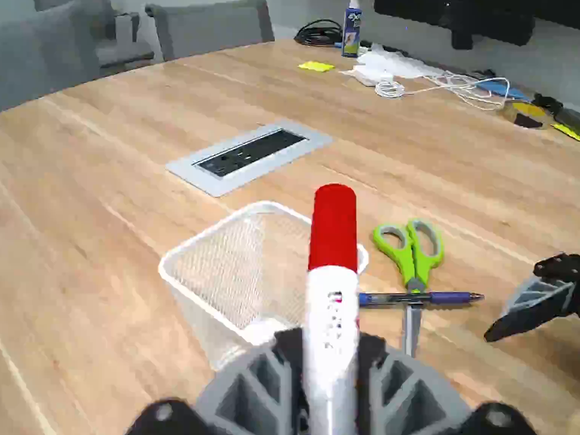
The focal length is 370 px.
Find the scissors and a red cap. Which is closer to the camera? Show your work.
Scissors: at (411, 259), depth ≈ 38.1 cm
Red cap: at (333, 217), depth ≈ 12.8 cm
Compare the depths: 12.8 < 38.1
Closer: red cap
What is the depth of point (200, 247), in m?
0.23
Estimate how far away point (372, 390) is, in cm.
8.5
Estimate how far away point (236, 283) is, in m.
0.27
